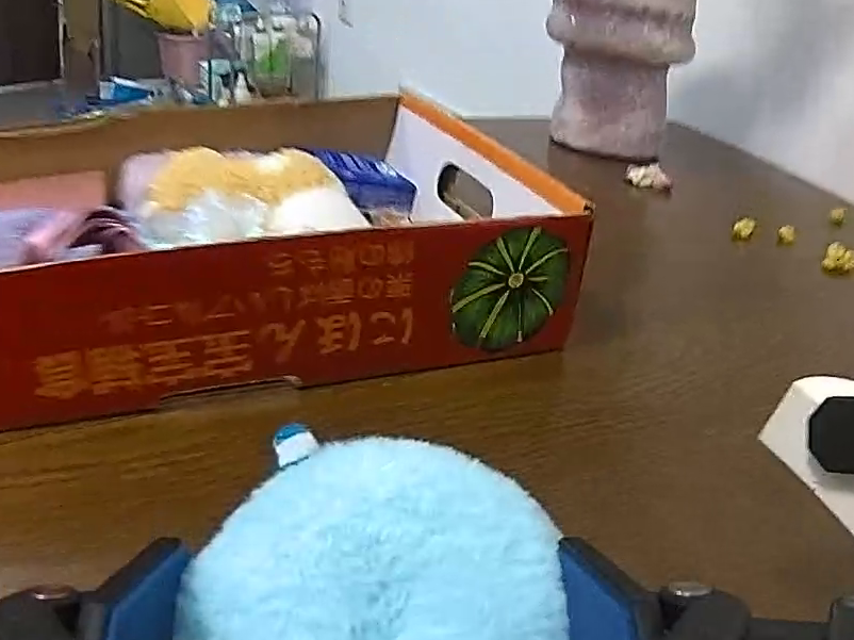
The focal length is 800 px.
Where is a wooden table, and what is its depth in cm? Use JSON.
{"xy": [751, 309], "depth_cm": 42.7}
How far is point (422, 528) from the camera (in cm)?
13.1
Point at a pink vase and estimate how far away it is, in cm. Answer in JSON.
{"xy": [623, 21], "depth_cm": 60.5}
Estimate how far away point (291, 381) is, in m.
0.326
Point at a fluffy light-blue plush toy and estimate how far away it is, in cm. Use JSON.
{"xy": [378, 596], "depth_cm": 12.3}
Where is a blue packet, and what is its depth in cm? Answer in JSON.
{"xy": [367, 176], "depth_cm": 47.8}
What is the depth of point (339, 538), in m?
0.128
